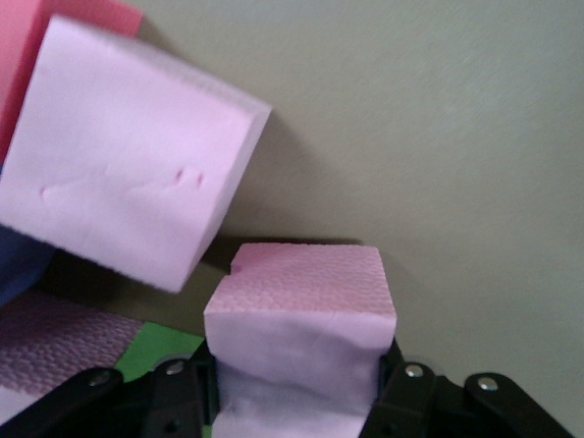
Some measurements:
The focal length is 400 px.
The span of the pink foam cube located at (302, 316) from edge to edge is 5.8 centimeters.
